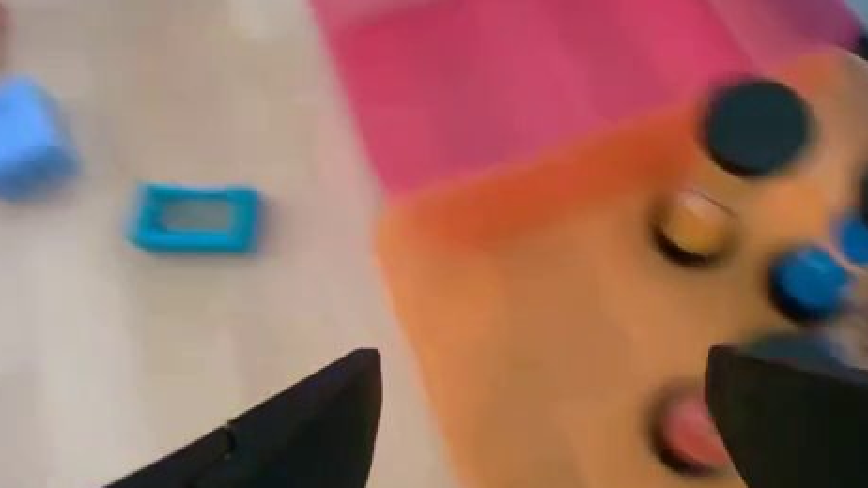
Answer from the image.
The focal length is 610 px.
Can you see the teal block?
yes
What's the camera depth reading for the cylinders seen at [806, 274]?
0.297 m
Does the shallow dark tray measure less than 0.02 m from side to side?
I can't answer that: there isn't a shallow dark tray in the photo.
